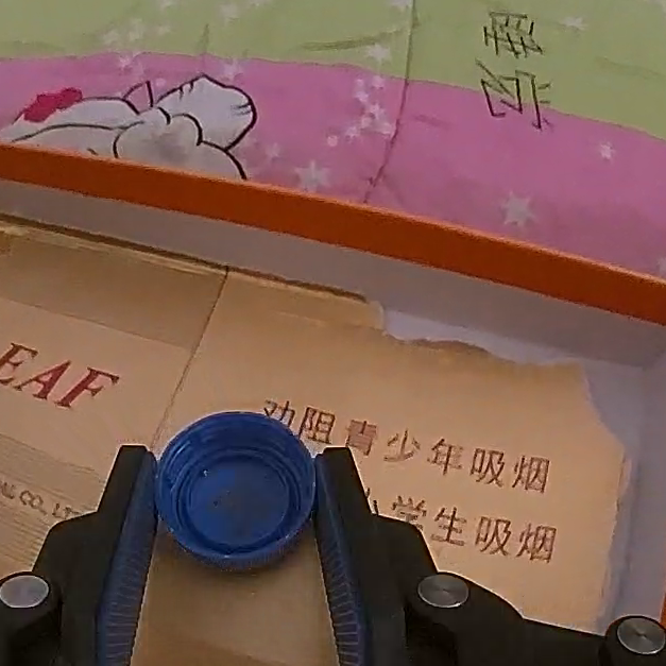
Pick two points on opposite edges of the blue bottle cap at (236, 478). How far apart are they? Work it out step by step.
True size: about 3.1 cm
Edge pixels: (236, 411), (236, 570)
Size in pixels = 570 - 411 = 159 px
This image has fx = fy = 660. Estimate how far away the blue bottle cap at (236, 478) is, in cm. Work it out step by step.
Depth = focal length * true size / size in pixels = 660 * 3.1 / 159 = 12.9 cm
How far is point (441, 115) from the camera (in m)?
0.19
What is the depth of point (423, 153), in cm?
18.1
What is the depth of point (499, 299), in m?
0.13
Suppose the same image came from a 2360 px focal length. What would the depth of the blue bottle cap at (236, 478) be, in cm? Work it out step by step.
Depth = focal length * true size / size in pixels = 2360 * 3.1 / 159 = 46.0 cm
